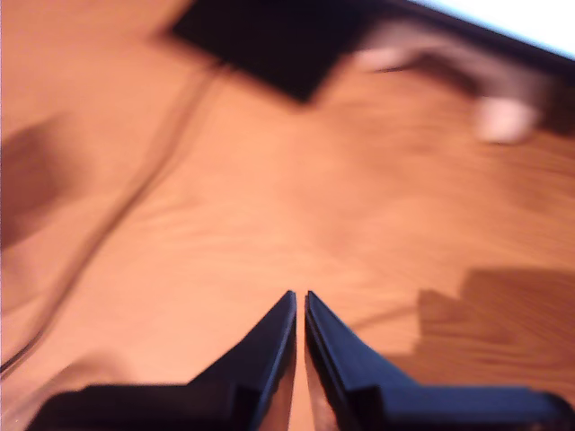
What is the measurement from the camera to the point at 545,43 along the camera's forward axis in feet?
0.818

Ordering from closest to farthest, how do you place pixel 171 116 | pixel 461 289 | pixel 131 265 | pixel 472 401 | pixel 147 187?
pixel 472 401 < pixel 461 289 < pixel 131 265 < pixel 147 187 < pixel 171 116

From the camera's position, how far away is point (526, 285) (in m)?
0.323

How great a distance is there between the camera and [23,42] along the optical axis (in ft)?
1.469

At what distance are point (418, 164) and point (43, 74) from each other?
1.284 ft

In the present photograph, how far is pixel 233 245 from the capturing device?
34.9 cm

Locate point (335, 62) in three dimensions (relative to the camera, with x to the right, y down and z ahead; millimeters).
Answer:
(43, -153, 408)

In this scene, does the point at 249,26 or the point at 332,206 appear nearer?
the point at 332,206

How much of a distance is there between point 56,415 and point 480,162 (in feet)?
1.228

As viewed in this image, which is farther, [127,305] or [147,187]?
[147,187]

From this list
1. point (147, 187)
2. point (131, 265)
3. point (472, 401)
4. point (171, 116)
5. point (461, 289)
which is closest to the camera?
point (472, 401)

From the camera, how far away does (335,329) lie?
10.2 cm

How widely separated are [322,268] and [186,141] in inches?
7.04

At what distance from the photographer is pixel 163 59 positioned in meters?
0.427

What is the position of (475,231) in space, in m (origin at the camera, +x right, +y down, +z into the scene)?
(0.152, 0.013, 0.341)

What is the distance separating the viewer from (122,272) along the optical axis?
0.346m

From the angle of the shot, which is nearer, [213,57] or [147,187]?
[147,187]

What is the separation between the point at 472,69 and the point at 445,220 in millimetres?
131

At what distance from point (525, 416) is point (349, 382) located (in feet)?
0.108

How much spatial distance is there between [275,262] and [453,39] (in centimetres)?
24.5

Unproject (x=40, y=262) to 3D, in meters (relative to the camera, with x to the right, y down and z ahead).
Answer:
(-0.216, 0.041, 0.353)

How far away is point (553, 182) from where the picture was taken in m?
0.353

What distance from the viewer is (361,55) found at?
0.393 metres
